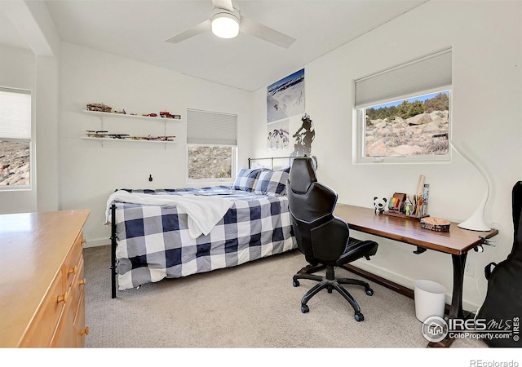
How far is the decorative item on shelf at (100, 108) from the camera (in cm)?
331.1
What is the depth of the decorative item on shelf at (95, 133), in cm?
333.0
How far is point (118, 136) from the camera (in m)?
3.432
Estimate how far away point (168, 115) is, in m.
3.762
